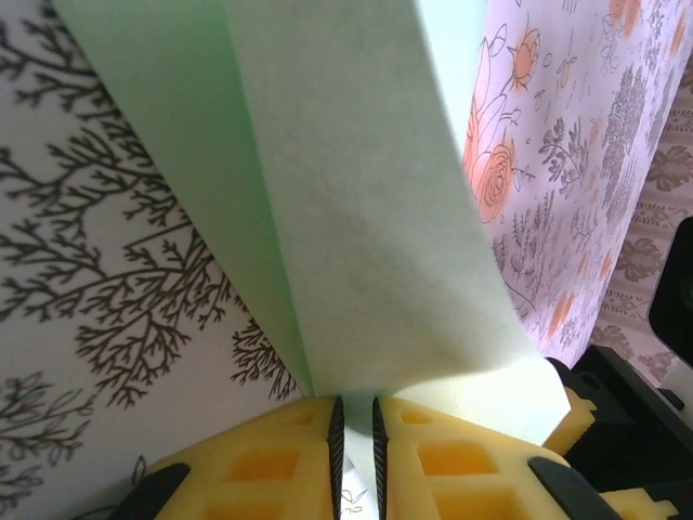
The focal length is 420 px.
Camera-wise, the surface at (540,62) or the surface at (216,374), which is closer?
=> The surface at (216,374).
Which sits closer to the camera, the surface at (212,288) or the surface at (629,345), in this frame?
=> The surface at (212,288).
Depth of the surface at (500,70) from the viewer, in mm?
=> 119 mm.
What is the distance between the camera and the surface at (457,80), in mm?
=> 100 mm.
What is the direct line distance between the surface at (629,345) and the surface at (457,80), in mm?
=> 682 mm.
If you stretched a string from the surface at (311,450) straight to the surface at (216,374), how long would it be, in mm?
=> 20 mm.
distance camera the surface at (311,450)
In mm, please.
=> 68 mm.
How far does the surface at (500,70) sit from the surface at (540,62), in mm?
=> 34 mm.
